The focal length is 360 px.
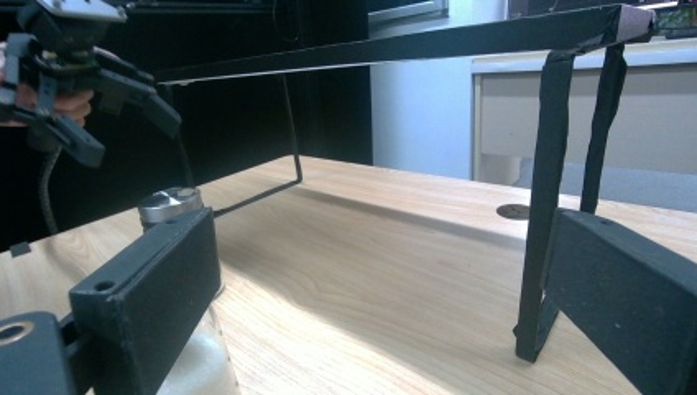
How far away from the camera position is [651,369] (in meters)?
0.071

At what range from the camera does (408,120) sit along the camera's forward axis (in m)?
2.004

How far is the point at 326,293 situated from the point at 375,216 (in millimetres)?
221

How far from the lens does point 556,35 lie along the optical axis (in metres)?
0.221

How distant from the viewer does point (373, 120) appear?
216.1 centimetres

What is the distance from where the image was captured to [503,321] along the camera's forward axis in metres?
0.342

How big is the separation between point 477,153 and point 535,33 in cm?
168.2

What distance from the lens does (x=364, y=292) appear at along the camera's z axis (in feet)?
1.334

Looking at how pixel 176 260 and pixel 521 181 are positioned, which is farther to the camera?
pixel 521 181

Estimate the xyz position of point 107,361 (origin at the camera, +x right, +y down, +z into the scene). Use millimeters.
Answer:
(-42, 29, 63)

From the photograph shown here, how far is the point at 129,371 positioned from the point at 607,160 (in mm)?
1789

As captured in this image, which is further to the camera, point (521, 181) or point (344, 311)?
point (521, 181)

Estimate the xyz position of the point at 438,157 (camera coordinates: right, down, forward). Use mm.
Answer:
(495, -221, 1968)

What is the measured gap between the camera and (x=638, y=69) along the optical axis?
1298mm

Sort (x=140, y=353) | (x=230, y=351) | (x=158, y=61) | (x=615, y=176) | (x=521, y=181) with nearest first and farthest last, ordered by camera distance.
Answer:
(x=140, y=353) < (x=230, y=351) < (x=158, y=61) < (x=615, y=176) < (x=521, y=181)

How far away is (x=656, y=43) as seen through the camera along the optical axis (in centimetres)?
126.9

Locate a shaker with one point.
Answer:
(168, 203)

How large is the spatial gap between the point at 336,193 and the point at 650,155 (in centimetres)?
135.0
